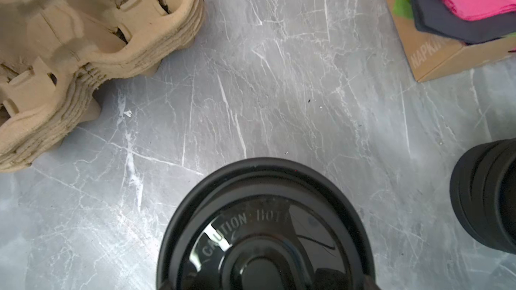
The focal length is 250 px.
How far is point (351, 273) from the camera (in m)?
0.088
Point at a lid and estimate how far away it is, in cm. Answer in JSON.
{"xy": [266, 261], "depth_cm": 8.7}
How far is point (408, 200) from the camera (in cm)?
22.4
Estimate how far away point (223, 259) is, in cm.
9.0
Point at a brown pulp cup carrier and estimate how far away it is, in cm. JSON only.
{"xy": [20, 59], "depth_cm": 20.9}
